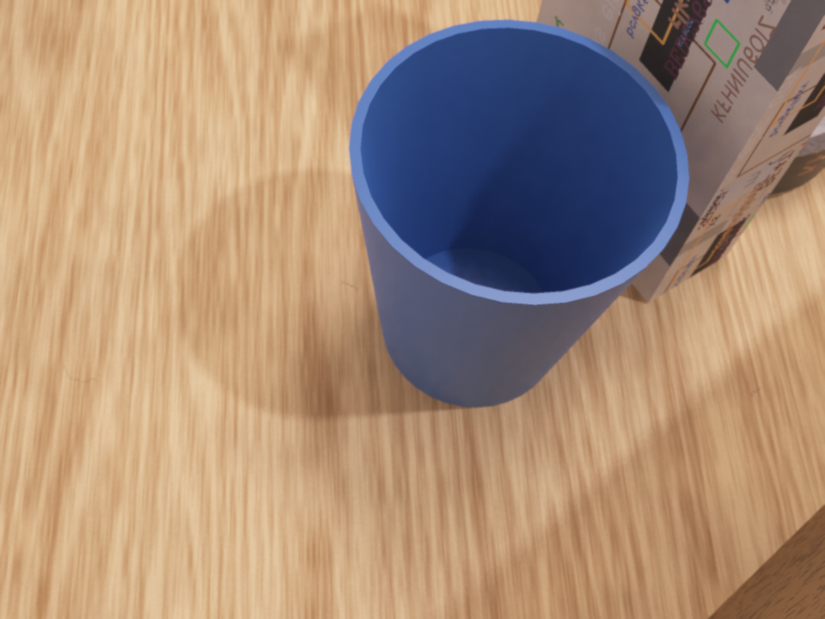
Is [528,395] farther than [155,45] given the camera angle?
No

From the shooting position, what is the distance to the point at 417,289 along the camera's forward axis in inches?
10.59

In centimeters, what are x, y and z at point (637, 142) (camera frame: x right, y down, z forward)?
(6.4, -4.7, 29.6)

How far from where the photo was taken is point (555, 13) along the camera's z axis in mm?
337

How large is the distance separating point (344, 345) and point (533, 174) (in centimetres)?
8.7

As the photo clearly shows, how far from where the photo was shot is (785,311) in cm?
37.8

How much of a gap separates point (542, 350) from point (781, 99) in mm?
92

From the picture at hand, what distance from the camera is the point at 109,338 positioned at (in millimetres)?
354

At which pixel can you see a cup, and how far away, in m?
[508, 199], 0.351 m

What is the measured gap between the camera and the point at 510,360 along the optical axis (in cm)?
30.0

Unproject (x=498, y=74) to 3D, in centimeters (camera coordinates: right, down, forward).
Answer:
(2.5, -6.9, 30.6)

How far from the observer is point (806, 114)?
0.299m

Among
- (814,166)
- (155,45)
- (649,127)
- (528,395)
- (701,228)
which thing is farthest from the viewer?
(155,45)

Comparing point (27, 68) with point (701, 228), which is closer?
point (701, 228)

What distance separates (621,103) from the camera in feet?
0.968

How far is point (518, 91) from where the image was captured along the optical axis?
0.311 metres

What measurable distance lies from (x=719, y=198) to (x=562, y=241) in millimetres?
54

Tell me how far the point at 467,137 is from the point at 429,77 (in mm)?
34
